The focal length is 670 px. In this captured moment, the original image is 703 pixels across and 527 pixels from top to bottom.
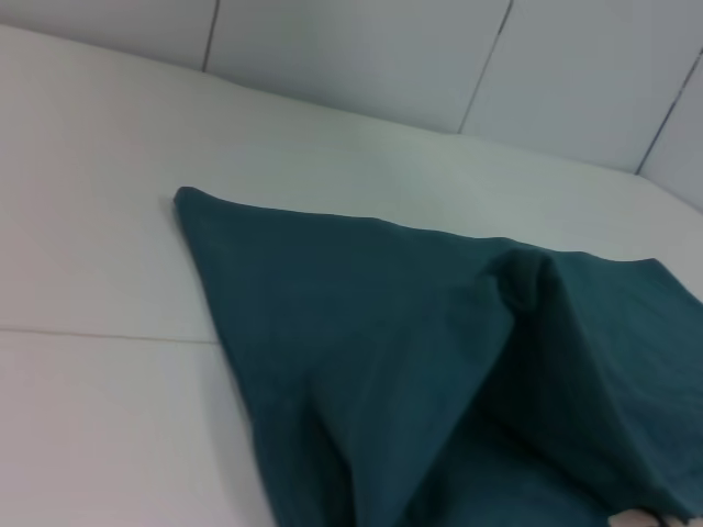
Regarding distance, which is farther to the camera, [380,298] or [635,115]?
[635,115]

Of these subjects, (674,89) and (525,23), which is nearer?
(525,23)

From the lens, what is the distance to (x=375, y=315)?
44.7cm

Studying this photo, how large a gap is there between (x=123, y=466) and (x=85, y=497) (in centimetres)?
2.2

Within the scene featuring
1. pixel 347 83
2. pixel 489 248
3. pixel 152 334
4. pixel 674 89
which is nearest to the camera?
pixel 152 334

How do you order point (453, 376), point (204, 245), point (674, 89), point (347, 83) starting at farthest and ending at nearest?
point (674, 89), point (347, 83), point (204, 245), point (453, 376)

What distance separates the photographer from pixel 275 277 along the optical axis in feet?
1.47

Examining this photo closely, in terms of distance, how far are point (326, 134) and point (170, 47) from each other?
0.23 meters

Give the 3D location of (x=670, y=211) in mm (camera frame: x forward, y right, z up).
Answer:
(1005, 485, 85)

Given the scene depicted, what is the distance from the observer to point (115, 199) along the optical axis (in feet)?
1.59

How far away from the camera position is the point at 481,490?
0.32 meters

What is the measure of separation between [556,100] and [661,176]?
9.74 inches

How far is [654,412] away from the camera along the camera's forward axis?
0.45 metres

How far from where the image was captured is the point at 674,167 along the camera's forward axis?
111.6 cm

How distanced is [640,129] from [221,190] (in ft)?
2.75

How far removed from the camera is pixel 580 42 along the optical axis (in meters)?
1.01

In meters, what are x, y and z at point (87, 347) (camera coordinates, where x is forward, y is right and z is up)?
(0.334, -0.127, -0.039)

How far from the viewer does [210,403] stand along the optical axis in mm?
327

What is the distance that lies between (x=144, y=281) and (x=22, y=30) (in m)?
0.52

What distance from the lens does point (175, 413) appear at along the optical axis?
31.3 centimetres

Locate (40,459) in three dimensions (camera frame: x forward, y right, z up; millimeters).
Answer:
(267, -120, -76)

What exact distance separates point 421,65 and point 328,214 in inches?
18.40

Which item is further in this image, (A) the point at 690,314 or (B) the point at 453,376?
(A) the point at 690,314
